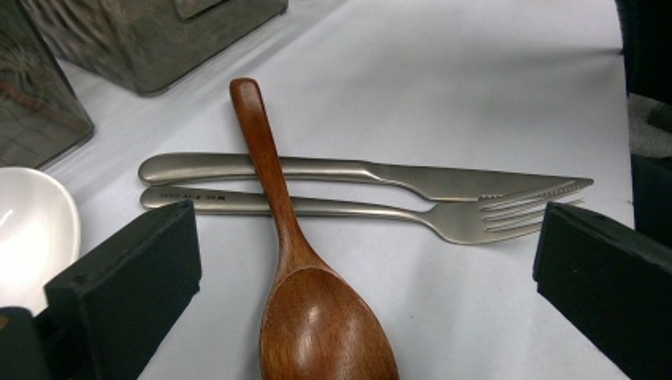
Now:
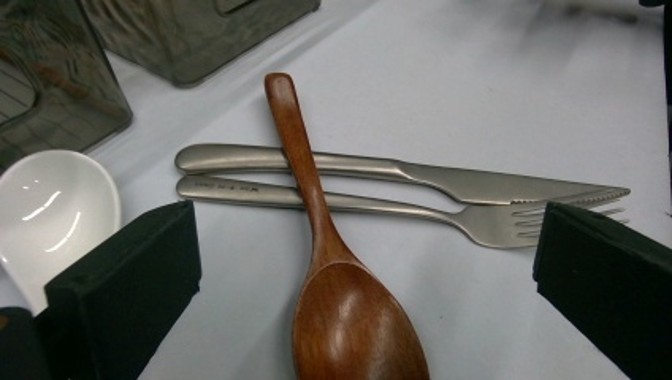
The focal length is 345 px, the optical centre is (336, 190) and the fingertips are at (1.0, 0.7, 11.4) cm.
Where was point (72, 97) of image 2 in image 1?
[26, 110]
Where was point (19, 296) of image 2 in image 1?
out of view
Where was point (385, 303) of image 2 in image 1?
[355, 306]
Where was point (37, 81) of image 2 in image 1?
out of view
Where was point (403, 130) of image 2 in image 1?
[371, 131]
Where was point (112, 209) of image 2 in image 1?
[70, 226]
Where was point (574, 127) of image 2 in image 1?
[539, 121]
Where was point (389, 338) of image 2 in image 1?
[358, 341]
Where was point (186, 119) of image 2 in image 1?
[150, 129]
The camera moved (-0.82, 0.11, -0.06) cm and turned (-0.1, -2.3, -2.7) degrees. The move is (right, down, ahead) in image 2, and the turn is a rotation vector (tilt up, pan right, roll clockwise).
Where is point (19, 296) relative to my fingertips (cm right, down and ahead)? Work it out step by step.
Match in image 1: out of view, so can't triangulate
Estimated depth: about 12.5 cm
Right of the camera = (x - centre x) * depth / focal length = (19 - 336) * 12.5 / 345 = -11.5 cm
Down from the camera = (y - centre y) * depth / focal length = (296 - 190) * 12.5 / 345 = 3.8 cm
Offset = (right, down, depth) - fingertips = (-11.5, 3.8, 12.5) - (1.0, 0.7, 11.4) = (-12.5, 3.1, 1.1) cm
Between the fingers? no
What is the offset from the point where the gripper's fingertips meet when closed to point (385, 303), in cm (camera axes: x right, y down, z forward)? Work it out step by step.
Match in image 1: (355, 306)
Lens distortion: small
Without the rotation = (355, 306) rotated by (0.1, 2.3, 2.7) degrees = (363, 307)
Disparity in x = 363 - 385 = -22 px
Pixels from centre = 363 - 336 = 27 px
Depth = (focal length * move right - pixels from centre * move ahead) / disparity = (345 * (-0.82) - 27 * (-0.06)) / (-22) = (-282.9 - (-1.62)) / (-22) = -281.28 / (-22) = 12.8 cm
Right of the camera = (x - centre x) * depth / focal length = (385 - 336) * 12.8 / 345 = 1.8 cm
Down from the camera = (y - centre y) * depth / focal length = (303 - 190) * 12.8 / 345 = 4.2 cm
Offset = (right, down, depth) - fingertips = (1.8, 4.2, 12.8) - (1.0, 0.7, 11.4) = (0.8, 3.5, 1.4) cm
Between the fingers? no
